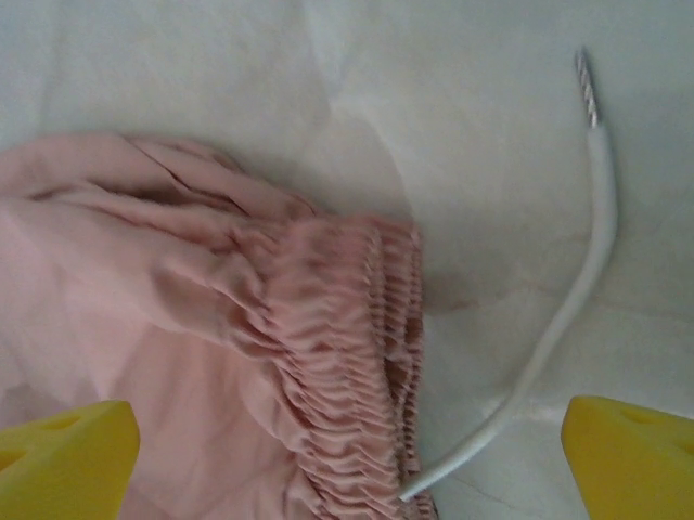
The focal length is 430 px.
If you're looking at the gathered waistband @ [347, 359] in the image and want to look at the white drawstring @ [566, 308] next, which way do you shift your gaze, right or left?
=> right
After a quarter turn clockwise, is the white drawstring @ [566, 308] above or below the gathered waistband @ [347, 359]?
=> below
